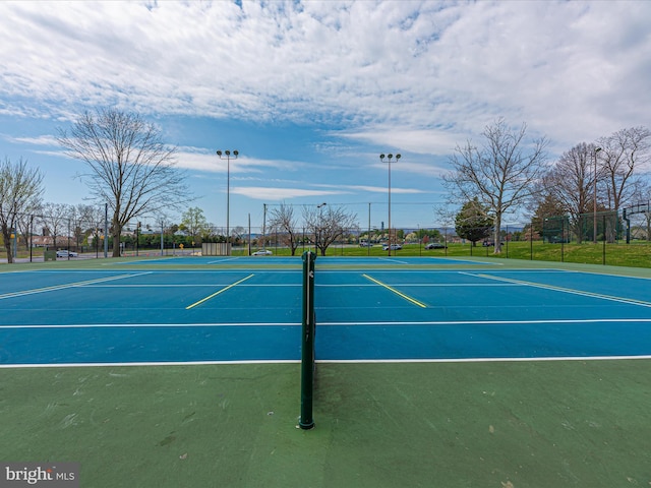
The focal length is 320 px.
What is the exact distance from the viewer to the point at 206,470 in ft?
7.20

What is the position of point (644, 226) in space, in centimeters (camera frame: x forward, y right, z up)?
(3369, 3329, 186)

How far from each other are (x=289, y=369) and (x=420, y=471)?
6.76 ft

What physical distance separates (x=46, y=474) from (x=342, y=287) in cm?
945

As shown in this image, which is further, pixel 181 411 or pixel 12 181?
pixel 12 181

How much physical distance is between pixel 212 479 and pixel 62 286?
40.4ft

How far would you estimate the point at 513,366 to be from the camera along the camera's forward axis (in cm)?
404

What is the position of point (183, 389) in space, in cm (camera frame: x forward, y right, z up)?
(336, -148, -152)

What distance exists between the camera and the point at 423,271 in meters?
17.2

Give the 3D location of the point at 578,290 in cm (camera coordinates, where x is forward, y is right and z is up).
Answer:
(1058, 829, -152)

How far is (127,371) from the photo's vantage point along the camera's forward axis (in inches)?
151

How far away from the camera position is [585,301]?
8570 millimetres

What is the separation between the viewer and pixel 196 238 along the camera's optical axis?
56.1m

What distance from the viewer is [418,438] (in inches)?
99.9

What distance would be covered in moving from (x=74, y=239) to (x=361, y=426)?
4151cm

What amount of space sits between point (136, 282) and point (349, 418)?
39.5 ft

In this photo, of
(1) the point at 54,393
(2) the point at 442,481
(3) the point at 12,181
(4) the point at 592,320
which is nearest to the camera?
(2) the point at 442,481

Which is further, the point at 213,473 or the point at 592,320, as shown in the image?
the point at 592,320

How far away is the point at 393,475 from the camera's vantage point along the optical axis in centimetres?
214

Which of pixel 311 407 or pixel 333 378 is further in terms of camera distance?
pixel 333 378

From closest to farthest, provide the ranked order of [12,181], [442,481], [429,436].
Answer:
[442,481] → [429,436] → [12,181]

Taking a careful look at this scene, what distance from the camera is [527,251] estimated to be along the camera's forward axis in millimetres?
35188

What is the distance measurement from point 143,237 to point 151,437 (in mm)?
55228
